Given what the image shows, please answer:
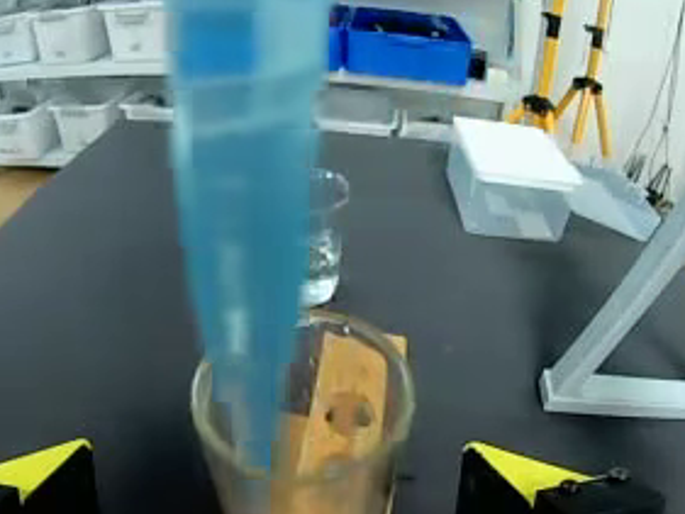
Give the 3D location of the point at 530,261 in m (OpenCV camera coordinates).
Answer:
(0.166, 0.004, 0.433)

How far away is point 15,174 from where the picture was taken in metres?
2.086

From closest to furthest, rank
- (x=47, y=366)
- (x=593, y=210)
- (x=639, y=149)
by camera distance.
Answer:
(x=47, y=366)
(x=593, y=210)
(x=639, y=149)

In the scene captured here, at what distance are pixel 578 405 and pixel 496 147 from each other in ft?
0.861

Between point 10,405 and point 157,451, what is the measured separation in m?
0.105

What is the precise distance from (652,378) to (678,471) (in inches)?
3.22

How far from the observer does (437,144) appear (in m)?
0.629

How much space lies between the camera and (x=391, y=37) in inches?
60.58

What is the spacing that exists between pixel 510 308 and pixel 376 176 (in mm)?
223

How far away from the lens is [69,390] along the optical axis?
28.0 centimetres

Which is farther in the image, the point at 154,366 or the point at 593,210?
the point at 593,210

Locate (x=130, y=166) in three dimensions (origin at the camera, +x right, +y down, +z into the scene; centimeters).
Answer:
(-23.3, -10.2, 53.2)

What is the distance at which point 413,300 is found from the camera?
1.250 ft

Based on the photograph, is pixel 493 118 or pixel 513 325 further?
pixel 493 118

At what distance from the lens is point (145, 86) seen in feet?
6.896

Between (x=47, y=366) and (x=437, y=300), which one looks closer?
(x=47, y=366)

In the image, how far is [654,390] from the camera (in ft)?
0.978

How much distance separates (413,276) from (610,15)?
2.199 m

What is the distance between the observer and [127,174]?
1.690ft

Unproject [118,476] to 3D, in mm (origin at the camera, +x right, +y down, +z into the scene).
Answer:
(-118, 118, 239)

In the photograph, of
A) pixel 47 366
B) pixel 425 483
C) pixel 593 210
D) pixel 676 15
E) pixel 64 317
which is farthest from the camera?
pixel 676 15

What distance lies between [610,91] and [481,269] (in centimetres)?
220.0

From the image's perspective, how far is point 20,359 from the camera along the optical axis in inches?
11.61
